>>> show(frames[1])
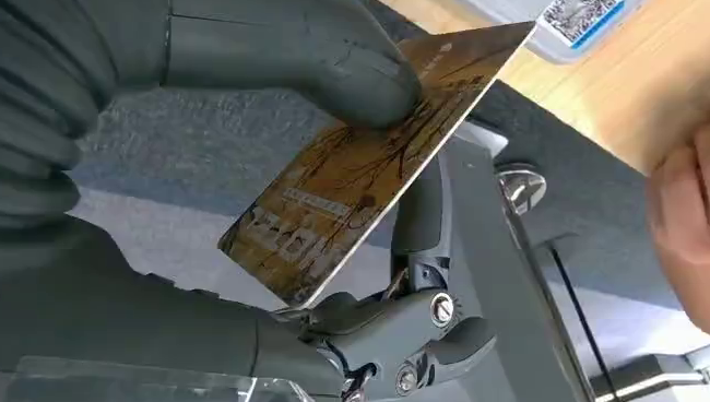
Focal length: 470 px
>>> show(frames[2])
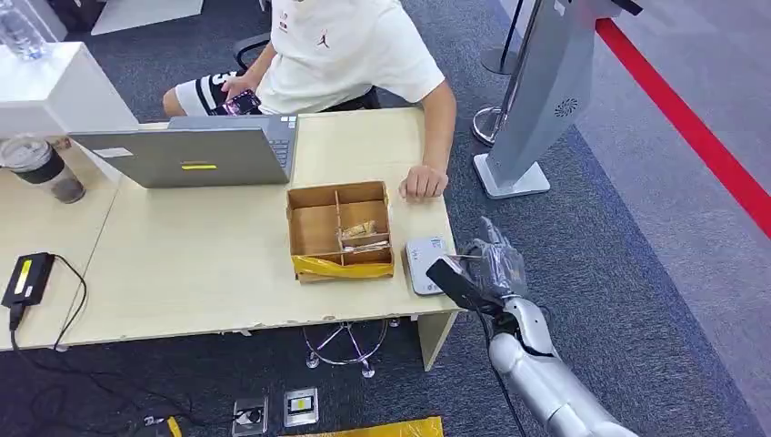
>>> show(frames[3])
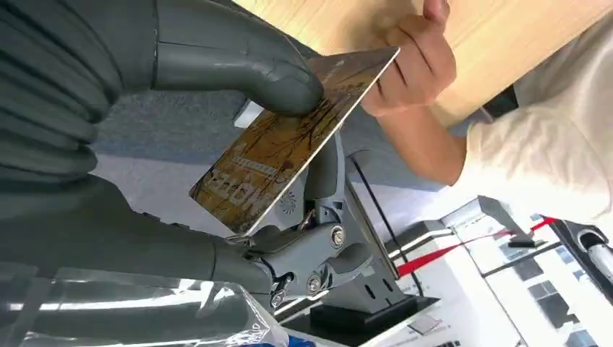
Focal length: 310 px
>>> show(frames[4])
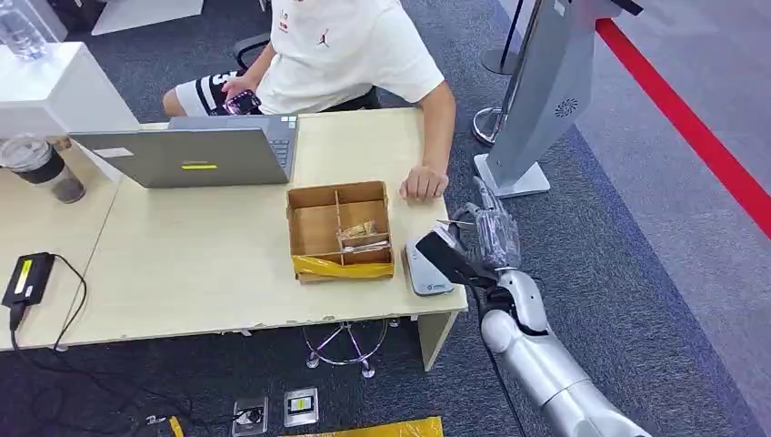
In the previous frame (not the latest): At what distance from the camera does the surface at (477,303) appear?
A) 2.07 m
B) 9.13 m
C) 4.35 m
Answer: C
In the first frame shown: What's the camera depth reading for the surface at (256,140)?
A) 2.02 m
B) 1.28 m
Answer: B
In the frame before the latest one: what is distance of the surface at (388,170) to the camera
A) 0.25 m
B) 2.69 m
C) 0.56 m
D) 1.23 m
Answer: B
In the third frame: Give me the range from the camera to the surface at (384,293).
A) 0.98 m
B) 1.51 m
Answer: A
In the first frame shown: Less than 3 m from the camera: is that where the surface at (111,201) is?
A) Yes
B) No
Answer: A
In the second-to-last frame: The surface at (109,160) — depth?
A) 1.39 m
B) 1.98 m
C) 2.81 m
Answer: A
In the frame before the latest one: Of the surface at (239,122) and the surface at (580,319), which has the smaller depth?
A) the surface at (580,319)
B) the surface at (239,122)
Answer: B
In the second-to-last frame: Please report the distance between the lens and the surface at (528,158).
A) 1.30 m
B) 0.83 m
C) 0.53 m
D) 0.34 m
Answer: C
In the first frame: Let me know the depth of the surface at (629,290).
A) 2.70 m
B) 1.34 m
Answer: A
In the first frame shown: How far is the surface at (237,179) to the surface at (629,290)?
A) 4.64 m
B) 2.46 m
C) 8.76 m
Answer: B
